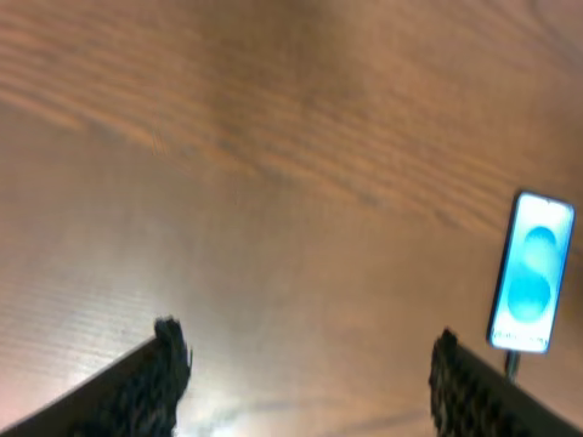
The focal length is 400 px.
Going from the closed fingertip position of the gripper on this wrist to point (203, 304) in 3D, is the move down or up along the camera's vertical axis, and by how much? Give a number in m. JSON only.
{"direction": "down", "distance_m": 0.034}

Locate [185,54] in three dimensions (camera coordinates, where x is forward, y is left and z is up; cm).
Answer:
(30.5, 8.1, 12.6)

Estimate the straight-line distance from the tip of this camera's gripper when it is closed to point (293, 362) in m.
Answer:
0.261

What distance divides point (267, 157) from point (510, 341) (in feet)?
1.009

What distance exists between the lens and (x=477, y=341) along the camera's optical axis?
0.389m

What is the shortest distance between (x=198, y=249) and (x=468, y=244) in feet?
0.838

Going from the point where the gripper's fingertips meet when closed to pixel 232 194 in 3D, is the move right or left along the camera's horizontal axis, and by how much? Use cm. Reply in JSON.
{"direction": "left", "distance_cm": 5.1}

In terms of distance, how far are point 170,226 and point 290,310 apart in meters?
0.121

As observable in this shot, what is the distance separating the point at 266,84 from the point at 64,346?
0.251 m

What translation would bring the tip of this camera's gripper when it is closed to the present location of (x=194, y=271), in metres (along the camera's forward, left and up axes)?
(0.220, 0.079, -0.008)

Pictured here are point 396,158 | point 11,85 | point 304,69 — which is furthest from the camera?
point 396,158

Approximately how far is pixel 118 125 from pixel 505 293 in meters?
0.383

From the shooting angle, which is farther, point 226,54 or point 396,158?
point 396,158

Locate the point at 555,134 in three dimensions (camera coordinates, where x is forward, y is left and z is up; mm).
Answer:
(402, -280, 89)

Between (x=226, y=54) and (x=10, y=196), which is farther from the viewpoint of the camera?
(x=226, y=54)

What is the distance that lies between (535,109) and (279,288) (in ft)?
1.042

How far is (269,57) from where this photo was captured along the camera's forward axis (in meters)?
0.322

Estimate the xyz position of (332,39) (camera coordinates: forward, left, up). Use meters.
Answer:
(0.335, -0.035, 0.153)

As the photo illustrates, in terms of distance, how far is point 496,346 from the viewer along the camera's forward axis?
1.272ft

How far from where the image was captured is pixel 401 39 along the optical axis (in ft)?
1.151

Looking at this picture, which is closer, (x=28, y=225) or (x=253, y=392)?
(x=28, y=225)

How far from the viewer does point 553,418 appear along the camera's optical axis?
60 millimetres

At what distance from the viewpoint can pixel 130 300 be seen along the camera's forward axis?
304mm

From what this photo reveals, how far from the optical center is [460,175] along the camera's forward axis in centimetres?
37.4

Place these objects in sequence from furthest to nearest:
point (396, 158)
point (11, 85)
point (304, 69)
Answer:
1. point (396, 158)
2. point (304, 69)
3. point (11, 85)

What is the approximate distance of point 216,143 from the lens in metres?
0.315

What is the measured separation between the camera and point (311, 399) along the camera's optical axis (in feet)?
1.134
